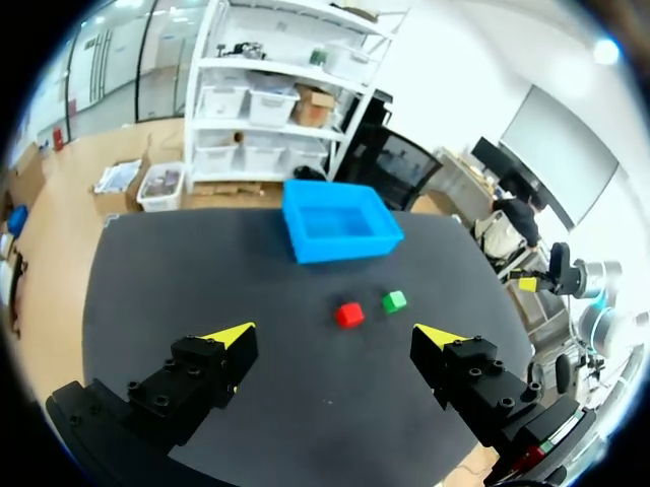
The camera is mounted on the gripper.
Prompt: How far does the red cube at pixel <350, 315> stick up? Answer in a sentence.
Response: The red cube at pixel <350, 315> stands 2.7 cm high.

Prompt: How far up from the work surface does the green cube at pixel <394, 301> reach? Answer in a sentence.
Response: As it sits, the green cube at pixel <394, 301> is 2.8 cm tall.

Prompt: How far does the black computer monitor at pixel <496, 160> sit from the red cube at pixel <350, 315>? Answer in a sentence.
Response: The 3D distance between the red cube at pixel <350, 315> and the black computer monitor at pixel <496, 160> comes to 321.6 cm.

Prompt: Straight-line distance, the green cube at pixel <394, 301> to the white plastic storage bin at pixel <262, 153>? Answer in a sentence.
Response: As the crow flies, the green cube at pixel <394, 301> to the white plastic storage bin at pixel <262, 153> is 134.2 cm.

